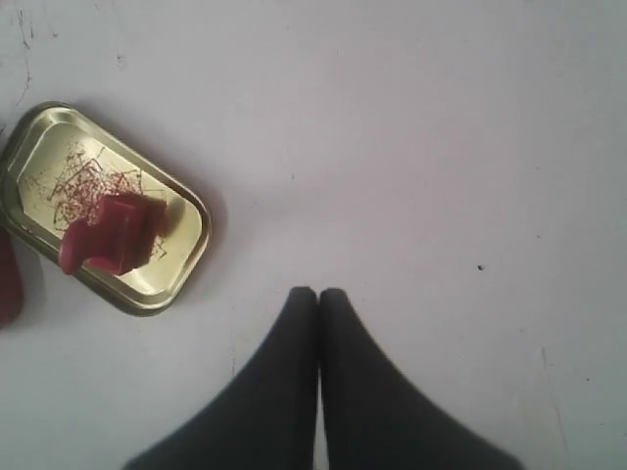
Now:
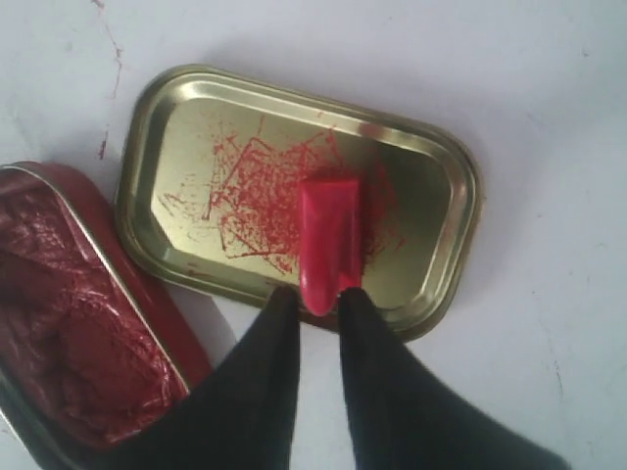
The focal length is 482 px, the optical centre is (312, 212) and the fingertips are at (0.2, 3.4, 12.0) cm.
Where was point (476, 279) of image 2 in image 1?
[201, 290]
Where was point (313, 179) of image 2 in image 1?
[115, 197]
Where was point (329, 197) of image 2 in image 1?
[112, 210]
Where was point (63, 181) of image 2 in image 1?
out of view
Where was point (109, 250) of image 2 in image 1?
out of view
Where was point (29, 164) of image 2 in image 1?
out of view
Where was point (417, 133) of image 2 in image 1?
[188, 190]
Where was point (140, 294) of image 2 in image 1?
out of view
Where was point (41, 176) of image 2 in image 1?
out of view
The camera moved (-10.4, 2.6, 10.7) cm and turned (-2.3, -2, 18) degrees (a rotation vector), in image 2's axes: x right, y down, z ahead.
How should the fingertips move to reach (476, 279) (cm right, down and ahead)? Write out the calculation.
In image 1: (201, 290)
Lens distortion: small
Corrected for the turn = (201, 290) rotated by (2.3, 2, -18) degrees = (245, 298)
Disparity in x = 245 - 476 = -231 px
Pixels from centre = 245 - 312 = -67 px
Depth = (focal length × move right - pixels from centre × move ahead) / disparity = (482 × (-10.4) - (-67) × 10.7) / (-231) = (-5012.8 - (-716.9)) / (-231) = -4295.9 / (-231) = 18.6 cm
Right of the camera = (x - centre x) × depth / focal length = (476 - 312) × 18.6 / 482 = 6.3 cm
Down from the camera = (y - centre y) × depth / focal length = (279 - 212) × 18.6 / 482 = 2.6 cm
Offset = (right, down, depth) - fingertips = (6.3, 2.6, 18.6) - (0.2, 3.4, 12.0) = (6.1, -0.8, 6.6) cm
If I closed now, would that point be between the fingertips? no
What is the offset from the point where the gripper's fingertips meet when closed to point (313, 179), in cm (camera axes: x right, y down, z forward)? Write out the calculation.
In image 1: (115, 197)
Lens distortion: small
Corrected for the turn = (115, 197) rotated by (2.3, 2, -18) degrees = (136, 236)
Disparity in x = 136 - 313 = -177 px
Pixels from centre = 136 - 312 = -176 px
Depth = (focal length × move right - pixels from centre × move ahead) / disparity = (482 × (-10.4) - (-176) × 10.7) / (-177) = (-5012.8 - (-1883.2)) / (-177) = -3129.6 / (-177) = 17.7 cm
Right of the camera = (x - centre x) × depth / focal length = (313 - 312) × 17.7 / 482 = 0.0 cm
Down from the camera = (y - centre y) × depth / focal length = (179 - 212) × 17.7 / 482 = -1.2 cm
Offset = (right, down, depth) - fingertips = (0.0, -1.2, 17.7) - (0.2, 3.4, 12.0) = (-0.2, -4.6, 5.7) cm
If I closed now, would that point be between the fingertips? no
